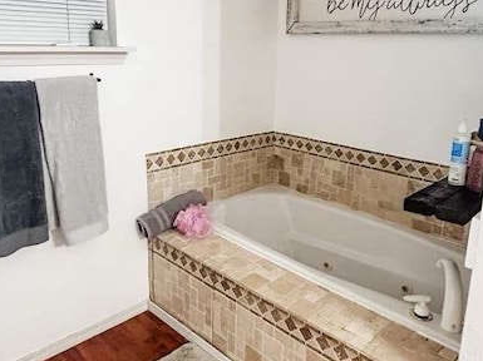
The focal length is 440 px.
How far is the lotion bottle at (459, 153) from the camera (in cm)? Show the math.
Endpoints: (463, 120), (455, 186)
Physical span ≈ 28.3 cm
Apparent span = sqrt((463 - 455)^2 + (186 - 120)^2) = 66 px
Depth = focal length * physical span / apparent span = 440 * 28.3 / 66 = 188.7 cm
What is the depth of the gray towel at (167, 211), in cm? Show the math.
Endpoints: (138, 232), (202, 193)
Physical span ≈ 39.4 cm
Apparent span = sqrt((202 - 138)^2 + (232 - 193)^2) = 75 px
Depth = focal length * physical span / apparent span = 440 * 39.4 / 75 = 231.1 cm
